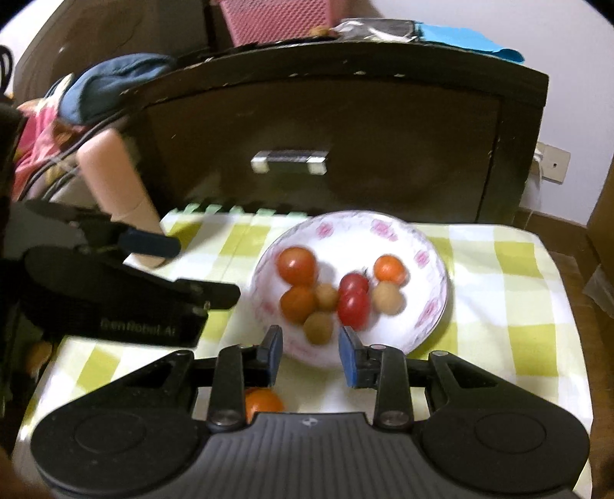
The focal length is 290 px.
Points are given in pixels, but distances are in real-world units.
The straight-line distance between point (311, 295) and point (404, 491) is 22.3 cm.
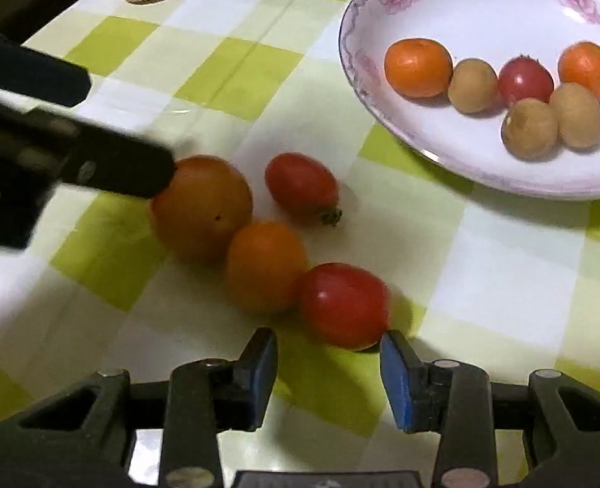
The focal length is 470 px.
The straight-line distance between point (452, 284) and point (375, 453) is 7.3 cm.
